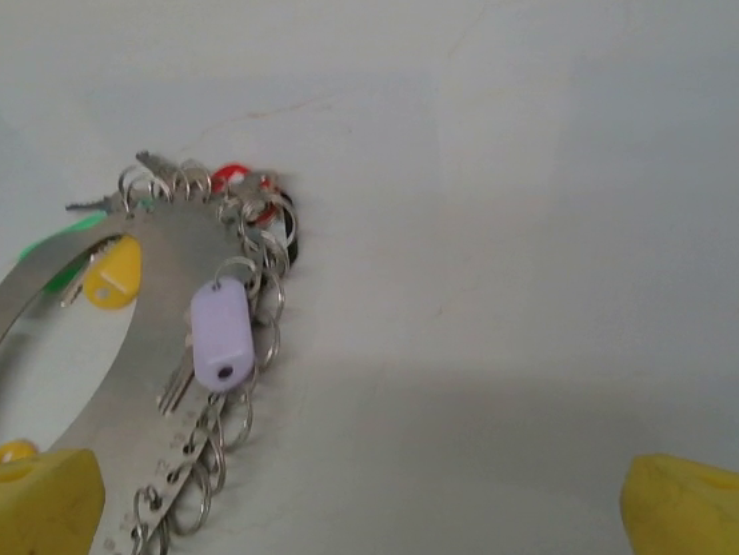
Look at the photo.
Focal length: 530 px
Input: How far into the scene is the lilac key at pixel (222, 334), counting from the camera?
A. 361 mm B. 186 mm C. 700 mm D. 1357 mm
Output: B
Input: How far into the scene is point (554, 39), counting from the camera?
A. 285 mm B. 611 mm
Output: A
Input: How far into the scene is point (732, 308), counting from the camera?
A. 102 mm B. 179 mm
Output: B
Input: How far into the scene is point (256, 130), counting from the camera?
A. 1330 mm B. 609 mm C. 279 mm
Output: C
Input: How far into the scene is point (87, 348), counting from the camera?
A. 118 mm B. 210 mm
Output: B
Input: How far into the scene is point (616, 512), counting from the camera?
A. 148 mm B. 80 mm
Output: A
